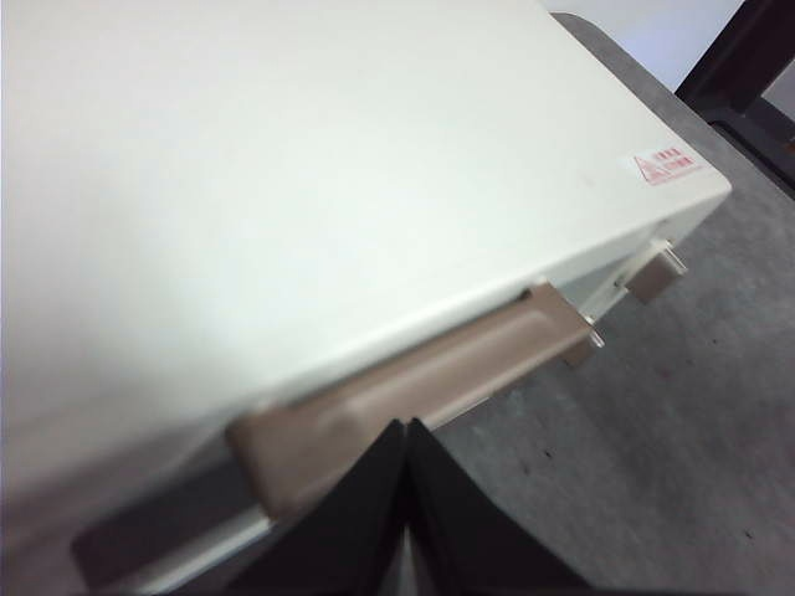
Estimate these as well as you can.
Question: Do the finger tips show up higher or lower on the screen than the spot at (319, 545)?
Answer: Higher.

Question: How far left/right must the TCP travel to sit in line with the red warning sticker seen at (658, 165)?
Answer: Right: 123 millimetres.

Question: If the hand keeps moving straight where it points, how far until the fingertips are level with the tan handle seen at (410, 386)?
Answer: 48 millimetres.

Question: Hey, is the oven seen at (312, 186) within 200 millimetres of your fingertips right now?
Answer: Yes.

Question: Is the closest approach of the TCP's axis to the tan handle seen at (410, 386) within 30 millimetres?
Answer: Yes.

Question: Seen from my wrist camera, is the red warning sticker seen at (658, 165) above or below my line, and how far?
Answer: Up: 34 millimetres.

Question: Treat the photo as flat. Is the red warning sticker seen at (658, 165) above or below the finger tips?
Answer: Above.

